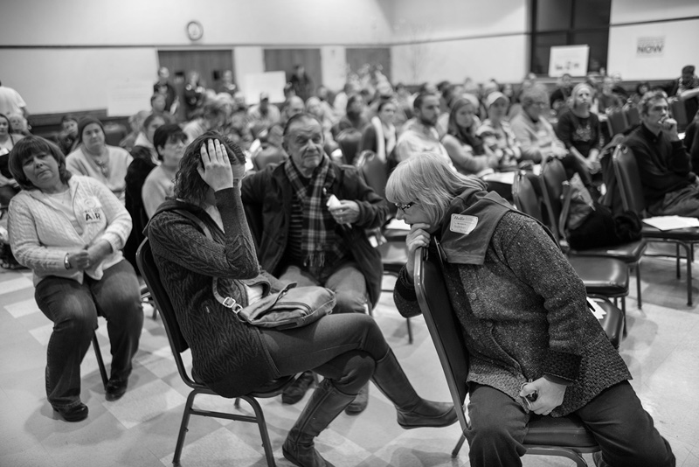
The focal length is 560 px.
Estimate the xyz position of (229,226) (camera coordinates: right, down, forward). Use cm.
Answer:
(-37, -2, 172)

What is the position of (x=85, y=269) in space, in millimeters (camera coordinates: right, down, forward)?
(-1163, 160, 2451)

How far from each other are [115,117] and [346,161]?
713cm

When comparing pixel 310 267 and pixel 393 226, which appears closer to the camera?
pixel 310 267

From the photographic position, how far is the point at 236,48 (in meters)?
12.4

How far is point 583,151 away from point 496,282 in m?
4.16

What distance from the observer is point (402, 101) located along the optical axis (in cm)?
811

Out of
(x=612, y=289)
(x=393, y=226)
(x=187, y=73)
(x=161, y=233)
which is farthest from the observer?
(x=187, y=73)

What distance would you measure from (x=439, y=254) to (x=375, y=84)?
432 inches

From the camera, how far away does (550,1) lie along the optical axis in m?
13.3

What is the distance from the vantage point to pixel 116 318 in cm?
246

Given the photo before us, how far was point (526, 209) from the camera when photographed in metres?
2.61

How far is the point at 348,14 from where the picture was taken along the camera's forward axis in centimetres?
1445

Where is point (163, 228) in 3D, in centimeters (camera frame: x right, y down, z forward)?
(-55, -1, 166)

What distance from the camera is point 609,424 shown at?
1.39 metres

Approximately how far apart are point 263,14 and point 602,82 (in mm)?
7511

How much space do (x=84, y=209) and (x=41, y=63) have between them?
29.0 feet

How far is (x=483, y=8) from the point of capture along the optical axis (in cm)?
1410

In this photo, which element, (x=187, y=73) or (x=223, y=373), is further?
(x=187, y=73)

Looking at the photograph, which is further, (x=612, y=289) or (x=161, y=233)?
(x=612, y=289)

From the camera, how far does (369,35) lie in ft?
49.5

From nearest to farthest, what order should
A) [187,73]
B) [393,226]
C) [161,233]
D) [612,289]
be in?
[161,233], [612,289], [393,226], [187,73]

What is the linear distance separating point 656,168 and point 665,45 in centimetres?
969
